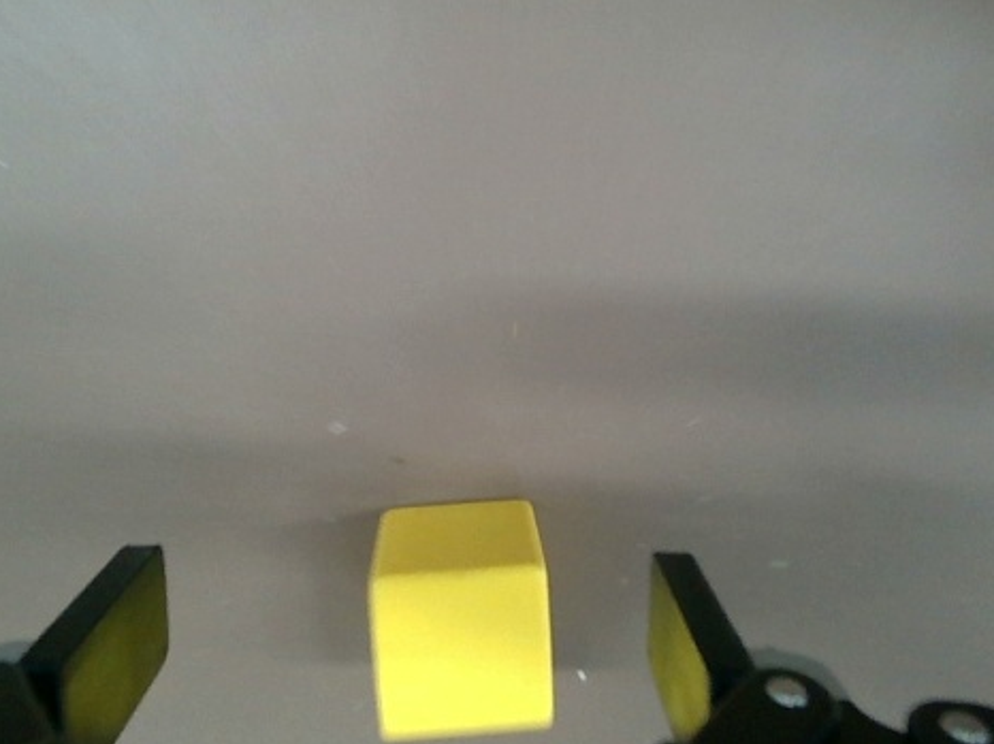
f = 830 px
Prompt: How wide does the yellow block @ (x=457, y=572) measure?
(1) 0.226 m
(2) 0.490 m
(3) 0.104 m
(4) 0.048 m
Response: 4

